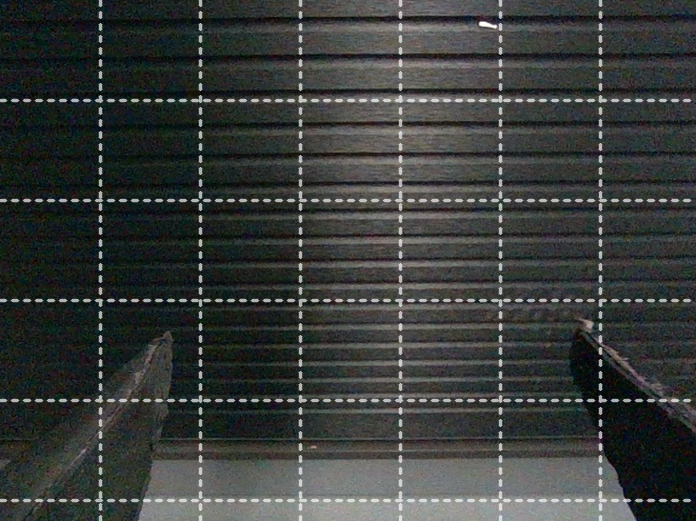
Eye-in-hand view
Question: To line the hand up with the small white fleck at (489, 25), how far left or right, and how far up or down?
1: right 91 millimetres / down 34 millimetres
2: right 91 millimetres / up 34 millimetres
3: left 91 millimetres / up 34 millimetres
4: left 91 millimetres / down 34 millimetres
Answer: 2

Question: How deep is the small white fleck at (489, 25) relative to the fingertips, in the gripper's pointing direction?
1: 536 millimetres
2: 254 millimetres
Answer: 2

